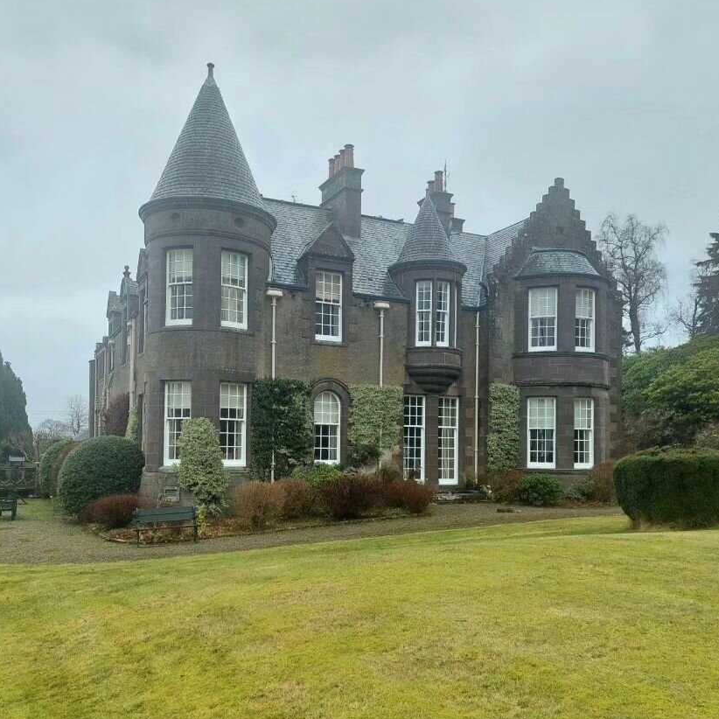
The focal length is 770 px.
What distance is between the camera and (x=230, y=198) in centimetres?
1936

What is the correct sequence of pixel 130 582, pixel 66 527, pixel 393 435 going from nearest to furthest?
pixel 130 582 → pixel 66 527 → pixel 393 435

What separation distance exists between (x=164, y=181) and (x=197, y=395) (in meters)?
5.48

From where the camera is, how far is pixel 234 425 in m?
20.1

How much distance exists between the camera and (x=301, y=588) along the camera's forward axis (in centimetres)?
902

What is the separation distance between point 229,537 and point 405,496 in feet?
15.5

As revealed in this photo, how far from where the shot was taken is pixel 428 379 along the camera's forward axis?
23395 millimetres

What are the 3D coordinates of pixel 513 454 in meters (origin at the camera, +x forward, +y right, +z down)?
(24.73, 4.88, 3.01)

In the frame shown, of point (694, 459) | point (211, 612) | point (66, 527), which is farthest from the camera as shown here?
point (66, 527)

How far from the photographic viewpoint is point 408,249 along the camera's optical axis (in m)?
23.8

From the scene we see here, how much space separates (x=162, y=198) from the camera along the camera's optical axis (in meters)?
19.0

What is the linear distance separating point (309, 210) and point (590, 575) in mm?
17363

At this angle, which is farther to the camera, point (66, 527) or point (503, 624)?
point (66, 527)

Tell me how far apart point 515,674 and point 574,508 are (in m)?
16.2

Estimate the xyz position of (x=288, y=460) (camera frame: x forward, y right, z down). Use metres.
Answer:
(20.83, -1.91, 2.70)

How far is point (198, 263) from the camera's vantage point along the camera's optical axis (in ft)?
63.0

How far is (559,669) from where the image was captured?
613 cm

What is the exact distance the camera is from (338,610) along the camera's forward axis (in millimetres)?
7826

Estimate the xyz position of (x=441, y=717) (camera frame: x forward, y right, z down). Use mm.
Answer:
(5478, 569, 2492)

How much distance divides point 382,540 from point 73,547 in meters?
5.86

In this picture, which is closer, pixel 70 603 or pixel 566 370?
pixel 70 603

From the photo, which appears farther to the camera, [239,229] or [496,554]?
[239,229]

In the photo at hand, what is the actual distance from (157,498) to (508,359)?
11982 mm
